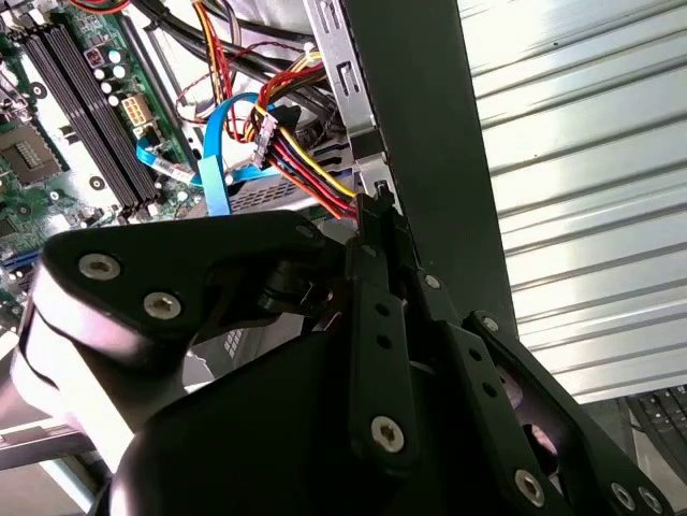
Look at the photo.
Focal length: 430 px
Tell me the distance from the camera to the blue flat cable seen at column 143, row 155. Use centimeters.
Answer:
27.7 cm
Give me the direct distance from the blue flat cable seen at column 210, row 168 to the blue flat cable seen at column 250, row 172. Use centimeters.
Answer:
12.0 cm
